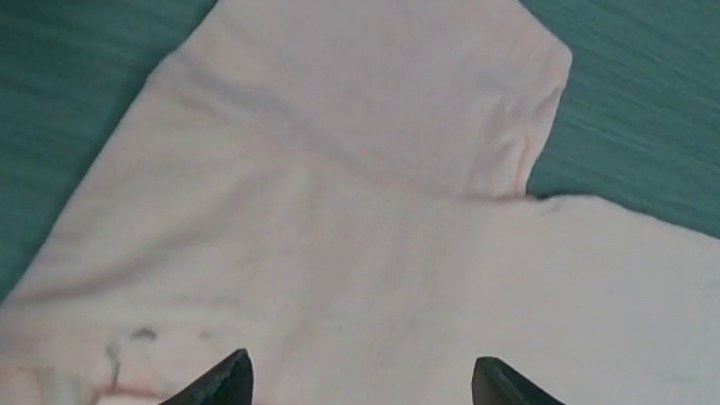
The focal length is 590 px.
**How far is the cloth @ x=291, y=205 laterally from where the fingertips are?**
4.2 centimeters to the left

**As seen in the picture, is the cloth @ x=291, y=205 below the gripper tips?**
no

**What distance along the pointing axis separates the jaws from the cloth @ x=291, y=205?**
15.1 centimeters

